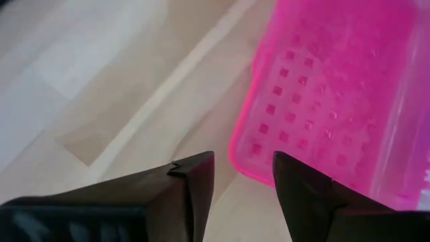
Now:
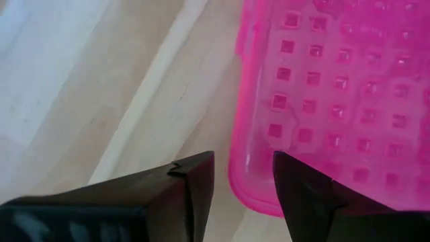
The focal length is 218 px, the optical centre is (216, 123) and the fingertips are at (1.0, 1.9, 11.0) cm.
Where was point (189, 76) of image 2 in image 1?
[210, 77]
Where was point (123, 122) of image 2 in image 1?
[150, 102]
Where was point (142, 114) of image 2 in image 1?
[167, 97]
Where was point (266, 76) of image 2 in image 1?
[265, 90]
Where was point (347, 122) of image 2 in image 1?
[313, 134]
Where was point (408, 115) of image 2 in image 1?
[353, 138]
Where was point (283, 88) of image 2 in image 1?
[275, 100]
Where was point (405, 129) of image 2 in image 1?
[349, 148]
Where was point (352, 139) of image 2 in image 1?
[315, 146]
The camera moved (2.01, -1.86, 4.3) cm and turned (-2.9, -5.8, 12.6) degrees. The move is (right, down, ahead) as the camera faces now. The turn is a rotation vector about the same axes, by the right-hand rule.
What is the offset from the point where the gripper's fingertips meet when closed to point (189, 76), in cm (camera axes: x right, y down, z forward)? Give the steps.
In image 1: (210, 77)
Lens distortion: small
Corrected for the turn = (210, 77) rotated by (2.9, 5.8, -12.6) degrees = (221, 65)
Parallax in x = 221 − 189 = 32 px
Pixels from centre = 221 − 216 = 5 px
Depth = (focal length × move right − pixels from centre × move ahead) / parallax = (218 × 2.01 − 5 × 4.3) / 32 = (438.18 − 21.5) / 32 = 416.68 / 32 = 13.0 cm
Right of the camera = (x − centre x) × depth / focal length = (189 − 216) × 13.0 / 218 = -1.6 cm
Down from the camera = (y − centre y) × depth / focal length = (76 − 123) × 13.0 / 218 = -2.8 cm
Offset = (right, down, depth) − fingertips = (-1.6, -2.8, 13.0) − (1.0, 1.9, 11.0) = (-2.6, -4.7, 2.0) cm
Would the fingertips close on that exact spot? no
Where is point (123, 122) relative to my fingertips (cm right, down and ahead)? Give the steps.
In image 1: (150, 102)
Lens distortion: small
Corrected for the turn = (150, 102) rotated by (2.9, 5.8, -12.6) degrees = (169, 104)
Parallax in x = 169 − 123 = 46 px
Pixels from centre = 169 − 216 = -47 px
Depth = (focal length × move right − pixels from centre × move ahead) / parallax = (218 × 2.01 − (-47) × 4.3) / 46 = (438.18 − (-202.1)) / 46 = 640.28 / 46 = 13.9 cm
Right of the camera = (x − centre x) × depth / focal length = (123 − 216) × 13.9 / 218 = -5.9 cm
Down from the camera = (y − centre y) × depth / focal length = (122 − 123) × 13.9 / 218 = -0.1 cm
Offset = (right, down, depth) − fingertips = (-5.9, -0.1, 13.9) − (1.0, 1.9, 11.0) = (-6.9, -2.0, 2.9) cm
Would the fingertips close on that exact spot? no
